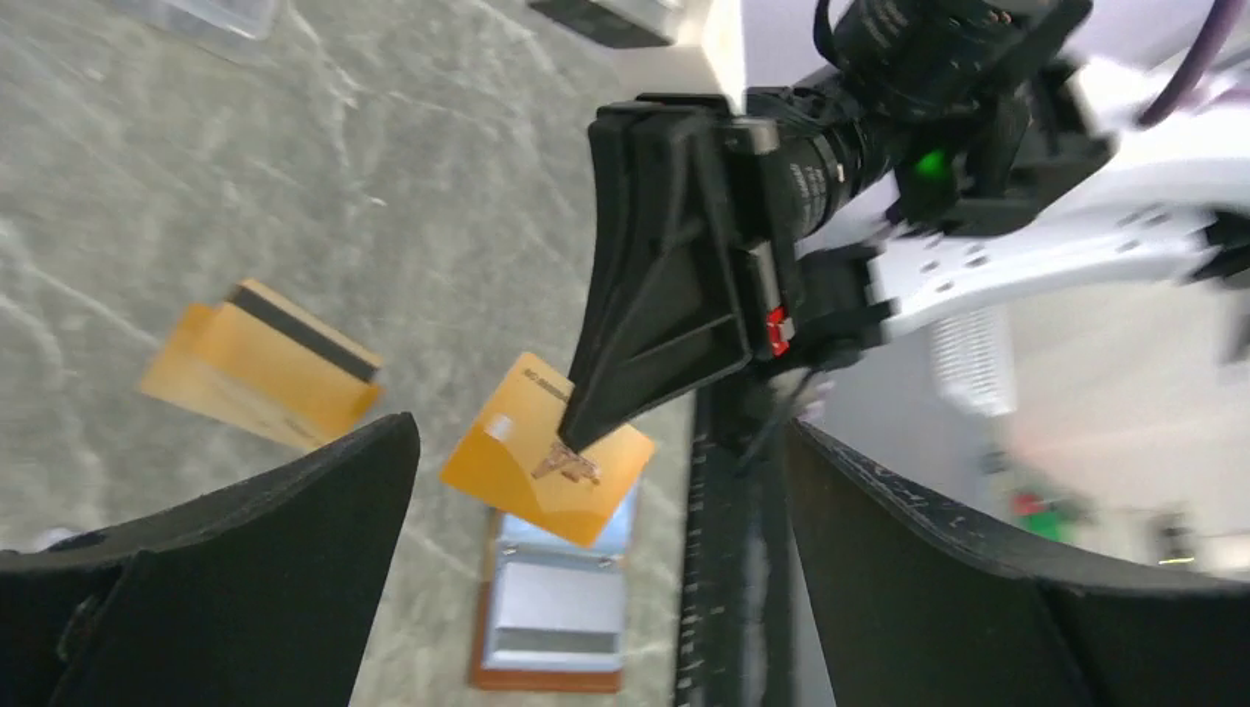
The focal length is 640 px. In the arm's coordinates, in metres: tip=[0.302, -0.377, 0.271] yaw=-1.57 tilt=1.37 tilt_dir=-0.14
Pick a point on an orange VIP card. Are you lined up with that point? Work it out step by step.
Orange VIP card: pixel (513, 467)
Where the gripper would land if lowered vertically: (353, 553)
Offset right in the image: about 0.019 m
Offset up in the image: about 0.015 m
Image right, in the arm's axes = (cos(yaw), sin(yaw)) = (cos(-1.57), sin(-1.57)) = (0.001, -1.000)
Image up, in the arm's axes = (-sin(yaw), cos(yaw)) = (1.000, 0.001)
Move = offset right * image right + offset up * image up = 0.019 * (0.001, -1.000) + 0.015 * (1.000, 0.001) = (0.015, -0.019) m
Goal = tip + move = (0.302, -0.377) + (0.015, -0.019) = (0.317, -0.396) m
Distance to move = sqrt(0.015^2 + (-0.019)^2) = 0.024 m
Lined up (within 0.02 m)? 0.024 >= 0.02, so no
